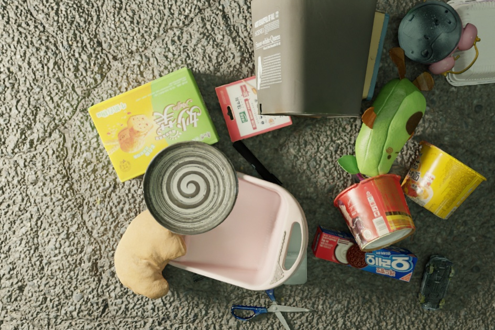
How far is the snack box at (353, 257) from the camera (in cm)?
98.7
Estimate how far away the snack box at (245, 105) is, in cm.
95.8
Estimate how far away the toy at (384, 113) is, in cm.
91.0
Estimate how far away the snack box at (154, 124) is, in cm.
94.0
